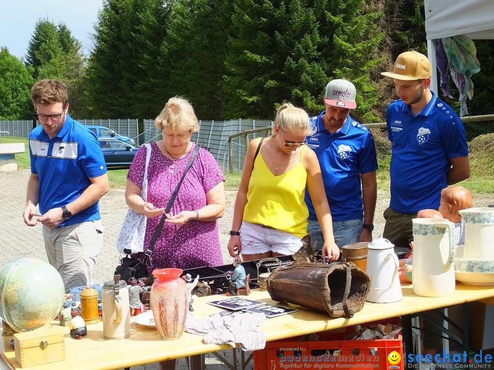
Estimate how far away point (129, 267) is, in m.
3.049
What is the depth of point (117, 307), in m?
2.105
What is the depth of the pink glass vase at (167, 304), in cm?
204.1
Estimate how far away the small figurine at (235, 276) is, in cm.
266.6
